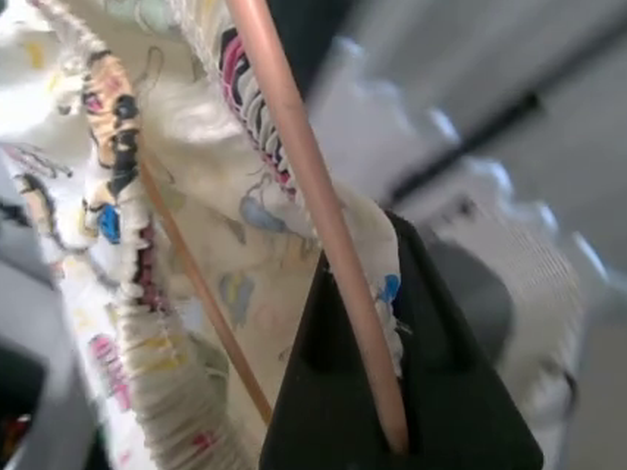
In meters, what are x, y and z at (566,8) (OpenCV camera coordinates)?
(0.556, -0.499, 1.010)

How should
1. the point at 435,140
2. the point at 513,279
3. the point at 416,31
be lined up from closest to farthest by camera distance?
the point at 513,279
the point at 416,31
the point at 435,140

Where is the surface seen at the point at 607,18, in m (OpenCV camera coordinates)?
(0.634, -0.467, 0.986)

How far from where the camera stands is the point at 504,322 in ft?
3.191

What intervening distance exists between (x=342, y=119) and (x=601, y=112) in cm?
67.4

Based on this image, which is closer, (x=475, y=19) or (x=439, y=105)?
(x=475, y=19)

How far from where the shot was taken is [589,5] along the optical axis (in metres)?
0.985

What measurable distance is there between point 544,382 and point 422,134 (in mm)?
899

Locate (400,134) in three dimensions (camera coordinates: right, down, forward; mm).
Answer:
(264, -303, 1419)

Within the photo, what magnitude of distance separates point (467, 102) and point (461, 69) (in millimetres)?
125

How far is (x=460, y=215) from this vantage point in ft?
3.114

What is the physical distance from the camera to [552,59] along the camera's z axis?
1.121 m

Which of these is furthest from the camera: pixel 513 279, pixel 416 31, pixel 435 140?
pixel 435 140

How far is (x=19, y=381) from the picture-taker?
0.663 metres

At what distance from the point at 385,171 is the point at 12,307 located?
980 mm

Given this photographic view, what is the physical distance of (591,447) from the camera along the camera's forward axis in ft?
3.924

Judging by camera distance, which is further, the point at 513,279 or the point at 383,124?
the point at 383,124

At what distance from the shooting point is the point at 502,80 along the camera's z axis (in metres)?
1.234

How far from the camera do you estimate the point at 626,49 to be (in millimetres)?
1013

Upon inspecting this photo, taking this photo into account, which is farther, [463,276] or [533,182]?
[533,182]

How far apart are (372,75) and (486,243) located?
68.2cm

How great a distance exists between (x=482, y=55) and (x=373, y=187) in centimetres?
43.9

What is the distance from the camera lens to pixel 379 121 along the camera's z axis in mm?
1404
